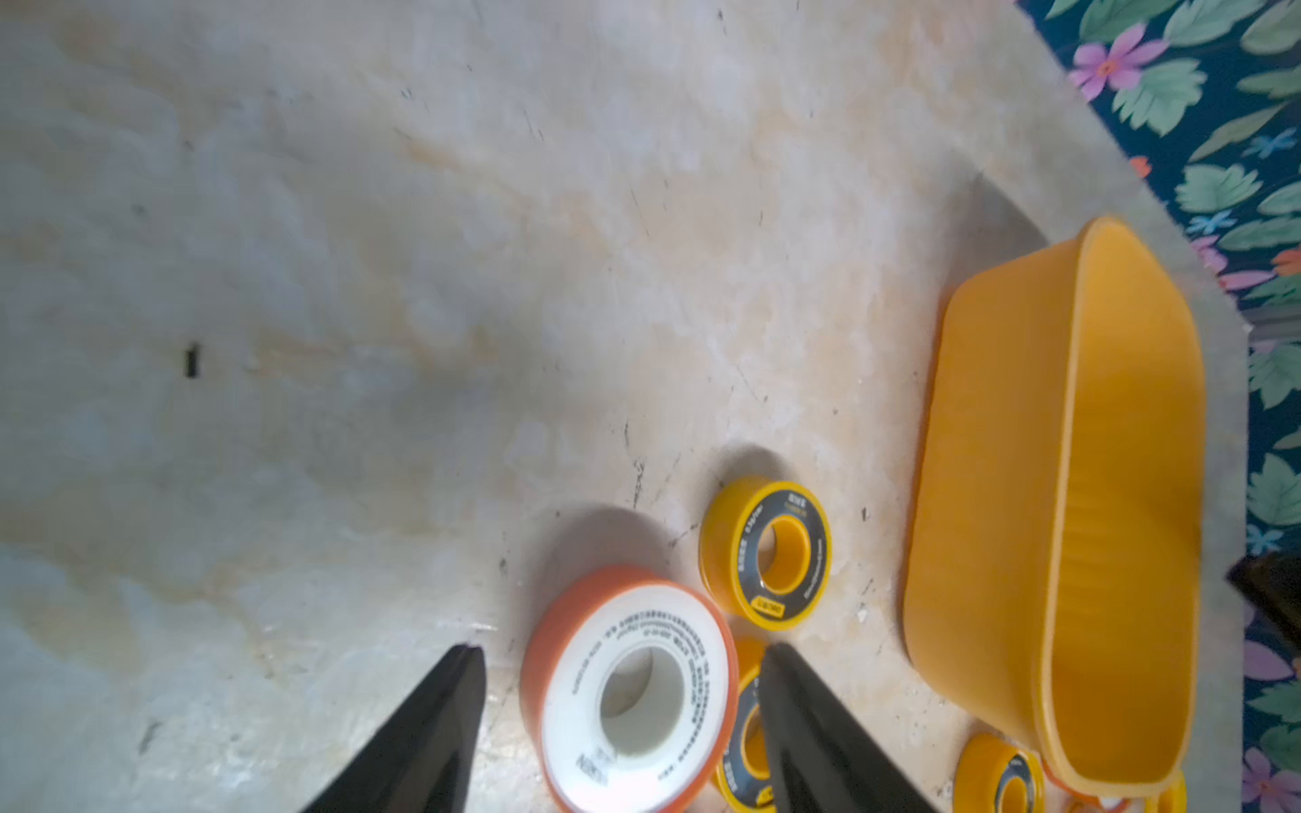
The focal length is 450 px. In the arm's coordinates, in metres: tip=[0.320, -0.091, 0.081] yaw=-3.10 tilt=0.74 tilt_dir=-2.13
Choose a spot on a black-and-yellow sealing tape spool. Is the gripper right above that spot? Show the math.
Black-and-yellow sealing tape spool: pixel (742, 780)
Going straight down, the gripper lands at: (540, 588)
Error right in the image ~ 0.075 m
Error up in the image ~ -0.071 m
Image right, in the arm's axes = (cos(yaw), sin(yaw)) = (cos(-3.10), sin(-3.10)) = (-0.999, -0.042)
Image up, in the arm's axes = (-sin(yaw), cos(yaw)) = (0.042, -0.999)
Move = error right * image right + error up * image up = 0.075 * (-0.999, -0.042) + (-0.071) * (0.042, -0.999) = (-0.078, 0.068) m
Goal = tip + move = (0.320, -0.091) + (-0.078, 0.068) = (0.242, -0.023) m
Distance to move = sqrt((-0.078)**2 + 0.068**2) = 0.103 m
Lined up (within 0.02 m)? 0.103 >= 0.02, so no
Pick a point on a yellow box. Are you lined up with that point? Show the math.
Yellow box: pixel (1050, 597)
Going straight down, the gripper lands at: (540, 588)
Error right in the image ~ 0.182 m
Error up in the image ~ -0.009 m
Image right, in the arm's axes = (cos(yaw), sin(yaw)) = (cos(-3.10), sin(-3.10)) = (-0.999, -0.042)
Image up, in the arm's axes = (-sin(yaw), cos(yaw)) = (0.042, -0.999)
Move = error right * image right + error up * image up = 0.182 * (-0.999, -0.042) + (-0.009) * (0.042, -0.999) = (-0.182, 0.001) m
Goal = tip + move = (0.320, -0.091) + (-0.182, 0.001) = (0.138, -0.090) m
Distance to move = sqrt((-0.182)**2 + 0.001**2) = 0.182 m
Lined up (within 0.02 m)? 0.182 >= 0.02, so no
